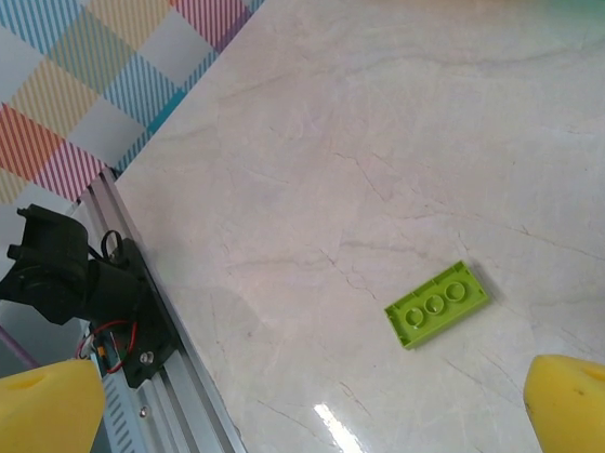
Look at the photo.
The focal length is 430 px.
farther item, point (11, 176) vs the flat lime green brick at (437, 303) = Point (11, 176)
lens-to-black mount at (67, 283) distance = 38.8 cm
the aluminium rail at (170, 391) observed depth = 40.2 cm
